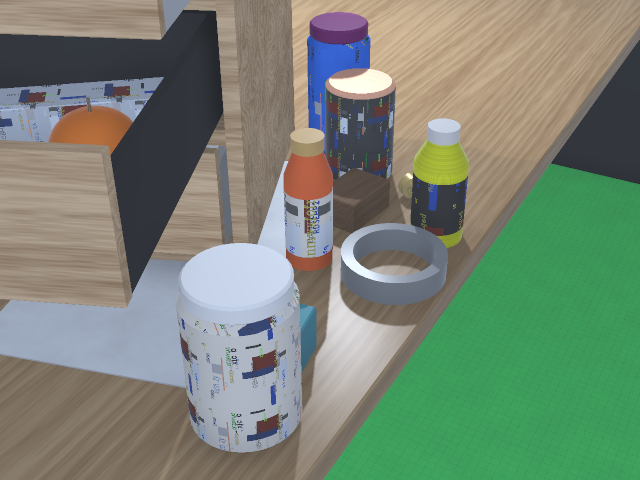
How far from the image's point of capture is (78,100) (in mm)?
709

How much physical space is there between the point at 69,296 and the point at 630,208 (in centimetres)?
182.9

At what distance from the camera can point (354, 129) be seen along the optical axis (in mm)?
903

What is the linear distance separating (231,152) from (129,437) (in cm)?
25.8

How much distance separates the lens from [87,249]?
51.8 cm

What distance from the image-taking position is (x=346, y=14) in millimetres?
968

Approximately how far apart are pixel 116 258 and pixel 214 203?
0.860 ft

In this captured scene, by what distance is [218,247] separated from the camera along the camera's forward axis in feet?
2.007

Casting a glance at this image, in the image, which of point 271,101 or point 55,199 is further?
point 271,101

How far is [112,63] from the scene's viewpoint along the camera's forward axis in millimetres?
770

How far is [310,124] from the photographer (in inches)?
39.52

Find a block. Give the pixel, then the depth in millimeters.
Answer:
[358,199], 862 millimeters

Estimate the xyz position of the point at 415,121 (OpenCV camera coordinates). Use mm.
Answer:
(119, -147, 1084)

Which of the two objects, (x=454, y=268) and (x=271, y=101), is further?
(x=271, y=101)

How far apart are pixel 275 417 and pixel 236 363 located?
0.204 feet

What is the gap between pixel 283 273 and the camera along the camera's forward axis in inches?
23.04

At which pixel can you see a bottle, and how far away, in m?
(440, 182), 0.807 m

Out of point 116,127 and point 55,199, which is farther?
point 116,127

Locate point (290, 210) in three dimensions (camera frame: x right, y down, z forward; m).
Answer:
(-0.027, -0.027, 0.787)
